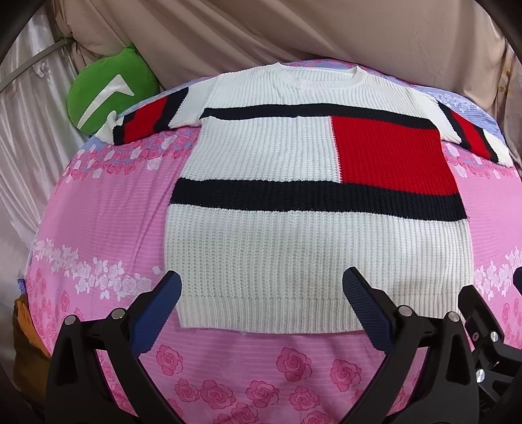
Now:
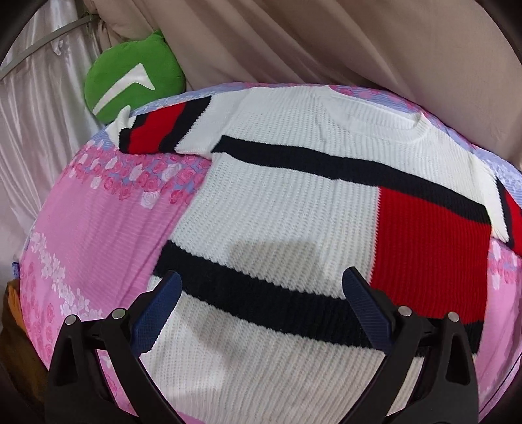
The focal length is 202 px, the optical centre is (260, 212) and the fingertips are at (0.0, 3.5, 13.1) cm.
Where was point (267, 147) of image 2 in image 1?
[240, 109]
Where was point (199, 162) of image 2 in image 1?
[190, 130]
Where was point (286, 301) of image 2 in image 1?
[281, 189]
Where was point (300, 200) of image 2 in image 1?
[273, 132]
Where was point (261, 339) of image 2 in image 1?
[269, 220]
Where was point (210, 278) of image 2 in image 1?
[219, 191]
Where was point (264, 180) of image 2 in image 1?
[244, 127]
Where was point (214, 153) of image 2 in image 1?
[202, 118]
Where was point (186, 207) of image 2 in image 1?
[188, 155]
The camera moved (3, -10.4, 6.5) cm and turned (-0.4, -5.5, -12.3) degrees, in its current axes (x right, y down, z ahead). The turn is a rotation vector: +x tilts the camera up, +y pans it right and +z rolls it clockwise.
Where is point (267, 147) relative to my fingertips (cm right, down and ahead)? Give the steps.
In image 1: (240, 109)
Lens distortion: too large to triangulate
Estimated depth: about 27.3 cm
Right of the camera: about 0.9 cm
Down from the camera: about -9.3 cm
From the fingertips = (right, down, depth) - fingertips = (0.9, -9.3, 27.3) - (0.0, 3.5, 13.1) = (0.9, -12.8, 14.2) cm
Between the fingers? no
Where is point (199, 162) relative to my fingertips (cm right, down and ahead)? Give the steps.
In image 1: (190, 130)
Lens distortion: too large to triangulate
Estimated depth: about 28.5 cm
Right of the camera: about -9.2 cm
Down from the camera: about -7.6 cm
From the fingertips = (right, down, depth) - fingertips = (-9.2, -7.6, 28.5) - (0.0, 3.5, 13.1) = (-9.2, -11.1, 15.4) cm
Between the fingers? no
